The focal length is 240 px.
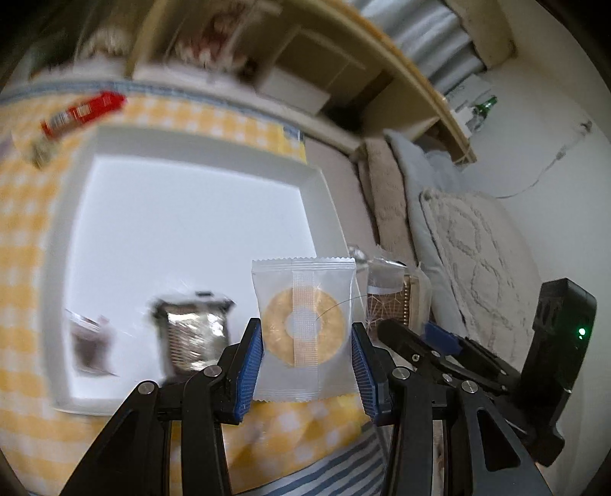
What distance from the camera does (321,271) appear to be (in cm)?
11.2

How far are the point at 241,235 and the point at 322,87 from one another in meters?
0.475

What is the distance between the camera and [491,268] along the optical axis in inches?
15.02

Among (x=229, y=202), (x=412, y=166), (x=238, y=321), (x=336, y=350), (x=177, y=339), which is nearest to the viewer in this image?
(x=336, y=350)

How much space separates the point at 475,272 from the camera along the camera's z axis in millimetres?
382

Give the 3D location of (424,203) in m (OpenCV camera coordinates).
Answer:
(0.238, -0.112, 0.417)

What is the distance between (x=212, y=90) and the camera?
0.366 m

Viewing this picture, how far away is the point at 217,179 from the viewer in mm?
277

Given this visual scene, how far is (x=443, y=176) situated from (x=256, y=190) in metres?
0.551

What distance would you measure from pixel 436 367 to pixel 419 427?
0.363 feet

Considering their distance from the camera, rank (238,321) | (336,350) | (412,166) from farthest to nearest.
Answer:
(412,166) → (238,321) → (336,350)

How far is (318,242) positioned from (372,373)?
0.241 meters

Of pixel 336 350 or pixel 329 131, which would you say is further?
pixel 329 131

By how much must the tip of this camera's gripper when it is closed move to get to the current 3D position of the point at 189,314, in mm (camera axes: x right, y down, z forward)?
(-88, 7, 40)

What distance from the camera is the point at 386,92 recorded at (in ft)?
2.002

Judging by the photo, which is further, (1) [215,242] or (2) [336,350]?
(1) [215,242]

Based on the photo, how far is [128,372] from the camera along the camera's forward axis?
0.465ft

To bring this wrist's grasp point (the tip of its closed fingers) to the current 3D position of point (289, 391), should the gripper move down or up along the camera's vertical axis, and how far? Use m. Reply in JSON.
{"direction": "down", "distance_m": 0.033}

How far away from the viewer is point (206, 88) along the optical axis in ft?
1.174

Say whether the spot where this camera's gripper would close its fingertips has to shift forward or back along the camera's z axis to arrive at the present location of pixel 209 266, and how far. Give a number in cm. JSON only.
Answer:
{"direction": "forward", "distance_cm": 10.3}

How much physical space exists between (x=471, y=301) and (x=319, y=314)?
40.4 centimetres

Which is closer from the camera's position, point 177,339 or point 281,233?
point 177,339

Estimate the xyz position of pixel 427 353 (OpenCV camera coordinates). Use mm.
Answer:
(90, 67, 147)

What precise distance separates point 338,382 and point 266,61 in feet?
1.996

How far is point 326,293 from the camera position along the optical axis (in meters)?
0.112

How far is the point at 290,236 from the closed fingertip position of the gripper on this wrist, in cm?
19.3

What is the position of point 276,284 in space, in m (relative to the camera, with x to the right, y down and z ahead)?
(-0.012, 0.011, 0.112)
